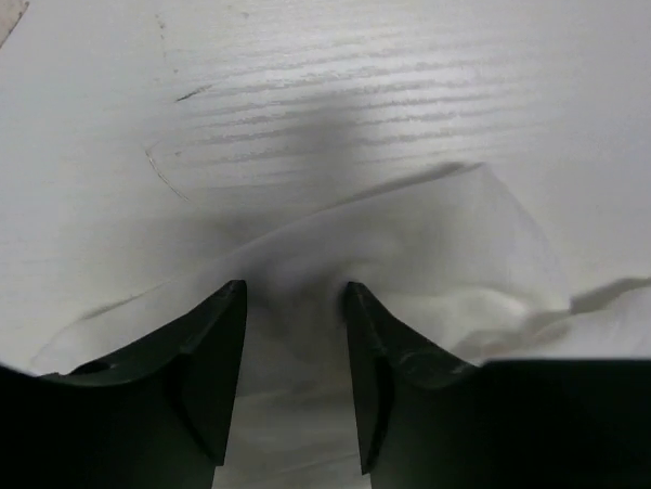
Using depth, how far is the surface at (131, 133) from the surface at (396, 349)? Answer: 11.0 cm
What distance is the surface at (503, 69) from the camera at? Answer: 13.3 cm
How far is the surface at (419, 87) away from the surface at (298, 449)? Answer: 13.7 cm
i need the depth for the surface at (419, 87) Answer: 13.4 cm
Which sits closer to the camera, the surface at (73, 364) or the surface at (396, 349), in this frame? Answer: the surface at (396, 349)
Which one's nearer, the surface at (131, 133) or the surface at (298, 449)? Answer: the surface at (131, 133)
